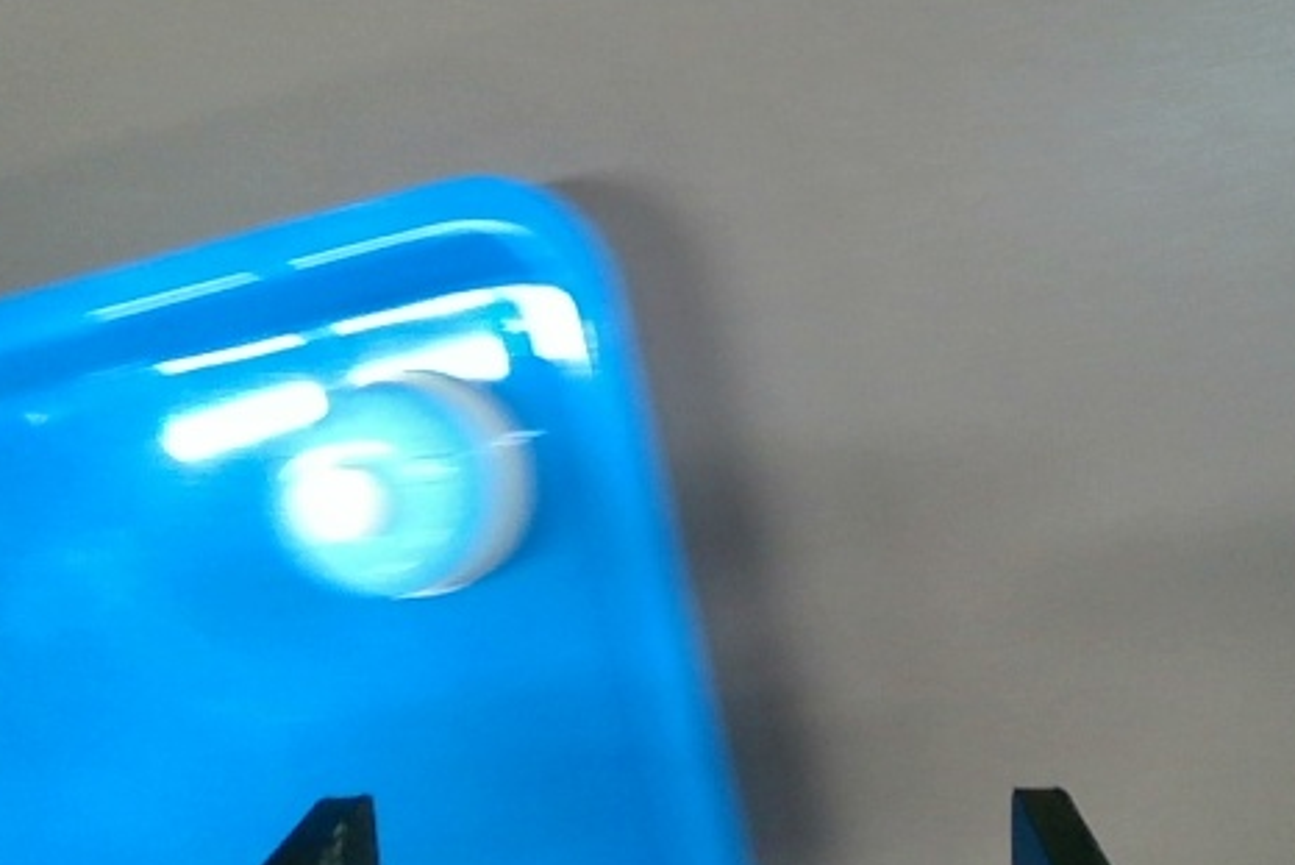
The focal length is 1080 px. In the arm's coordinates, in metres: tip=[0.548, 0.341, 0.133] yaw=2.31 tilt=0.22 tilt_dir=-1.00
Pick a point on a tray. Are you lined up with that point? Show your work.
Tray: at (401, 482)
Going straight down, the gripper lands at: (826, 601)
Offset right in the image: about -0.101 m
Offset up in the image: about 0.036 m
Image right, in the arm's axes = (cos(yaw), sin(yaw)) = (cos(2.31), sin(2.31)) = (-0.674, 0.739)
Image up, in the arm's axes = (-sin(yaw), cos(yaw)) = (-0.739, -0.674)
Move = offset right * image right + offset up * image up = -0.101 * (-0.674, 0.739) + 0.036 * (-0.739, -0.674) = (0.041, -0.099) m
Goal = tip + move = (0.548, 0.341) + (0.041, -0.099) = (0.589, 0.242) m
Distance to move = sqrt(0.041^2 + (-0.099)^2) = 0.107 m
Lined up (within 0.02 m)? 0.107 >= 0.02, so no
